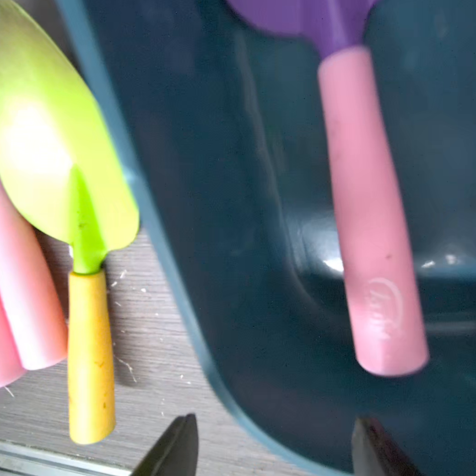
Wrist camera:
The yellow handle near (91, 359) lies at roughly 18 cm from the camera.
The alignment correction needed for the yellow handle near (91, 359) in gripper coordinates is 11 cm left and 4 cm down.
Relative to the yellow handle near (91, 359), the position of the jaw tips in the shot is lower.
